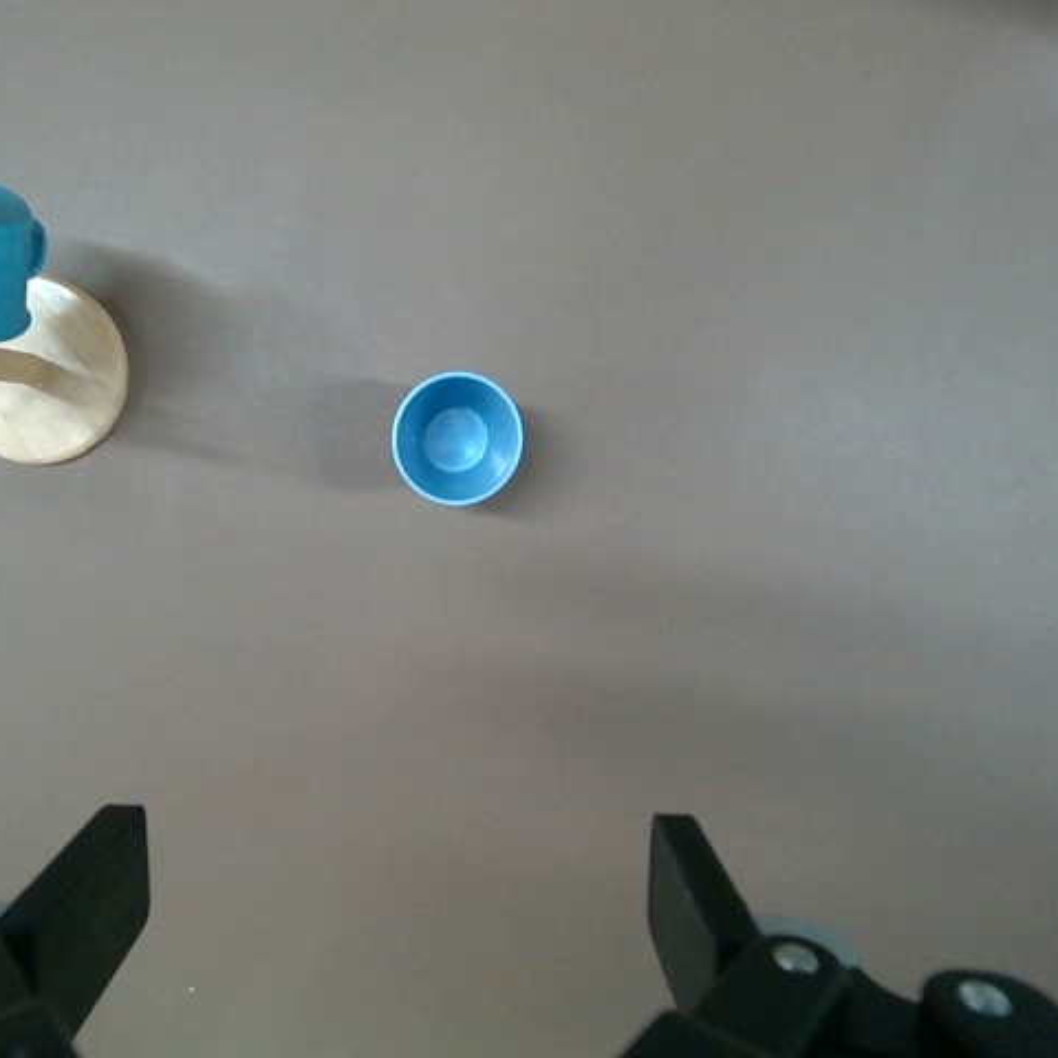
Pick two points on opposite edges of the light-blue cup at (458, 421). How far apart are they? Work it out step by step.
Real size: about 8.7 cm
Endpoints: (458, 373), (458, 505)
Size in the image = 505 - 373 = 132 px
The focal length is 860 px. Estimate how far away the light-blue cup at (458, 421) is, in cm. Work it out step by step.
Distance from the camera = focal length * real size / size in the image = 860 * 8.7 / 132 = 56.7 cm
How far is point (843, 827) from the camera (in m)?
0.656
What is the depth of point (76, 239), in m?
0.592
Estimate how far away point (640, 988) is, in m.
0.669
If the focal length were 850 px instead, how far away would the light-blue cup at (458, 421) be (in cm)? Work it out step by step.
Distance from the camera = focal length * real size / size in the image = 850 * 8.7 / 132 = 56.0 cm
